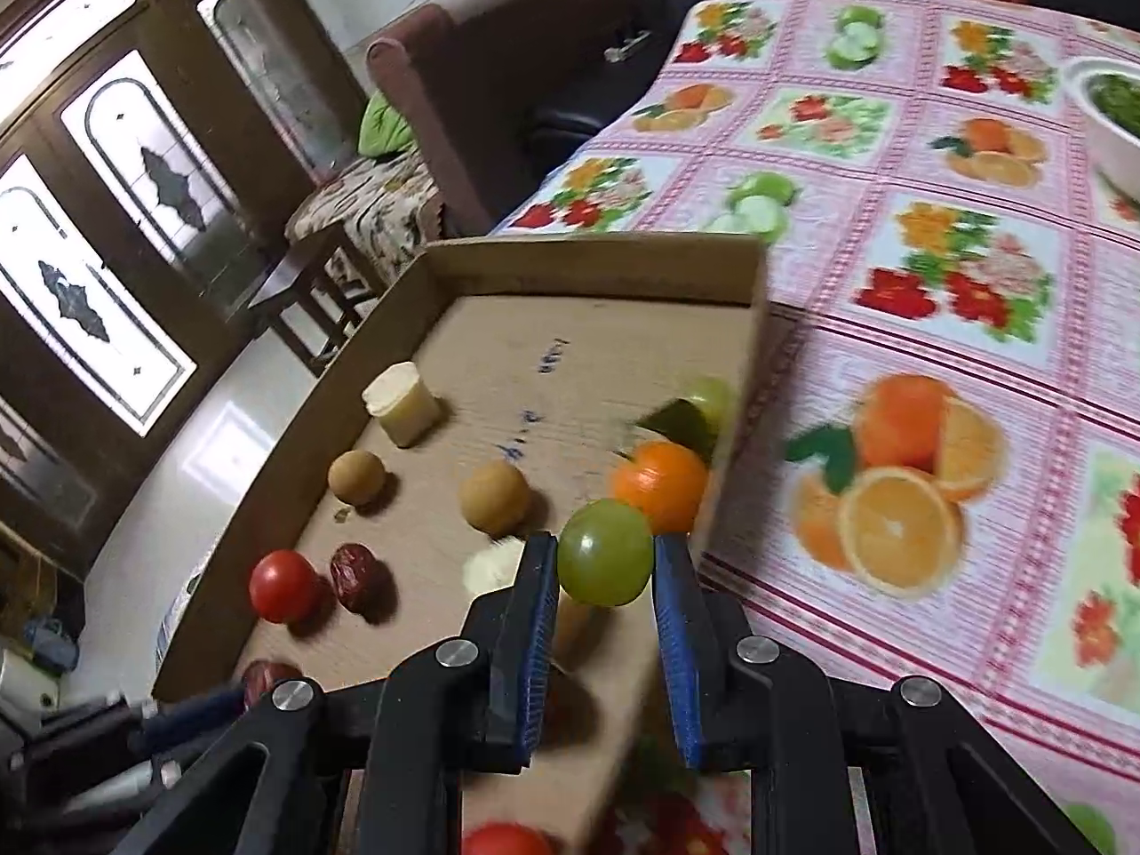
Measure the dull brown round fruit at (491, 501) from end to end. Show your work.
Actual span: about 2.8 cm
Edge pixels: (470, 524), (521, 472)
Span in pixels = sqrt((521 - 470)^2 + (524 - 472)^2) = 73 px
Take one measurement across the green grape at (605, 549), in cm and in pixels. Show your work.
Actual span: about 2.4 cm
Edge pixels: (605, 499), (605, 605)
Span in pixels = 605 - 499 = 106 px
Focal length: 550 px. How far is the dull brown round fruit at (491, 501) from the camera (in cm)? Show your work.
Depth = focal length * actual span / span in pixels = 550 * 2.8 / 73 = 21.1 cm
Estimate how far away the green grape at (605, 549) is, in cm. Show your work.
Depth = focal length * actual span / span in pixels = 550 * 2.4 / 106 = 12.5 cm
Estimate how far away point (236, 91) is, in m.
2.054
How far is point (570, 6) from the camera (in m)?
1.223
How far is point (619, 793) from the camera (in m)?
0.139
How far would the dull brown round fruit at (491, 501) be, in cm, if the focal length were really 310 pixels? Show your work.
Depth = focal length * actual span / span in pixels = 310 * 2.8 / 73 = 11.9 cm
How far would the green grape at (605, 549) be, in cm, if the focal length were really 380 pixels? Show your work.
Depth = focal length * actual span / span in pixels = 380 * 2.4 / 106 = 8.6 cm
